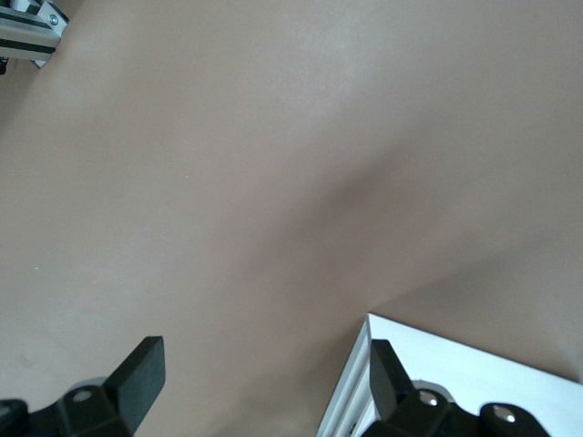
Pixel (278, 407) is at a depth of 0.622 m.
The photo places pixel (113, 324) at a depth of 0.607 m.
When pixel (281, 27) and pixel (434, 297) are compared by camera distance, the farther is pixel (434, 297).
The estimated distance from pixel (189, 129) to pixel (221, 37) is 0.122 m.
Pixel (221, 37) appears at a camera distance of 0.429 m.
In camera coordinates, pixel (339, 307) has a depth of 0.536 m.
Pixel (189, 129) appears at a camera distance of 0.473 m.
